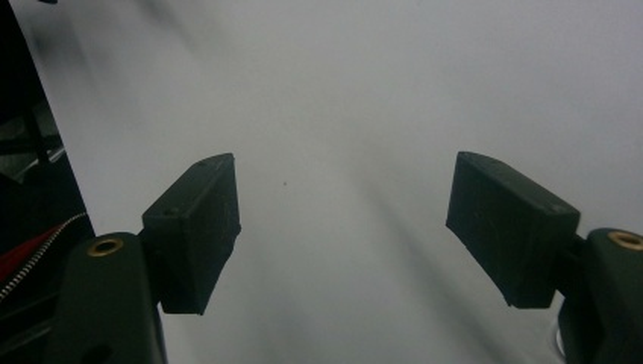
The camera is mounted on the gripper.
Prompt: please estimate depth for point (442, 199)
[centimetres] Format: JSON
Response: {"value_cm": 15.7}

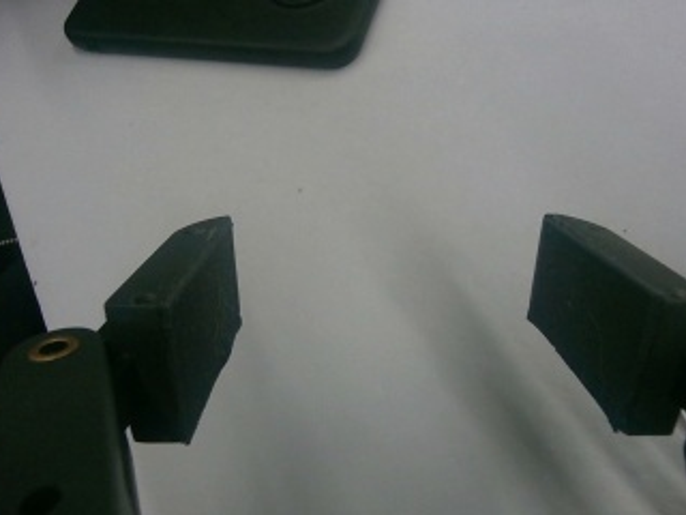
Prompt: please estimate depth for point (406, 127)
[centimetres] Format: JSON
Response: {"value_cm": 17.7}

